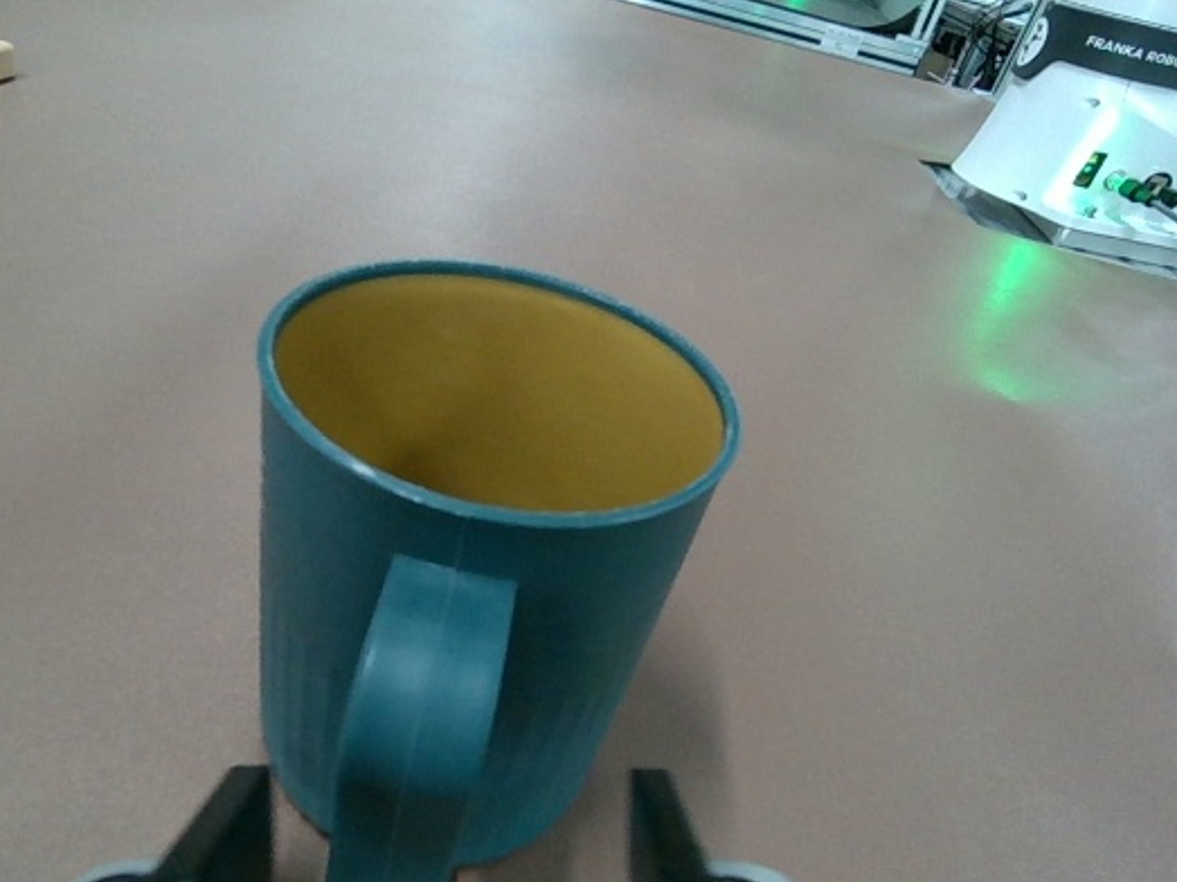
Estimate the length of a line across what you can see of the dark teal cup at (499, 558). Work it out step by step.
True span ≈ 11.6 cm
Endpoints: (499, 268), (499, 858)
Apparent span = 858 − 268 = 590 px
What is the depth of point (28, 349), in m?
0.28
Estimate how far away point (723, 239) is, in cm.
50.8
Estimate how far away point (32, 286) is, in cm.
31.4
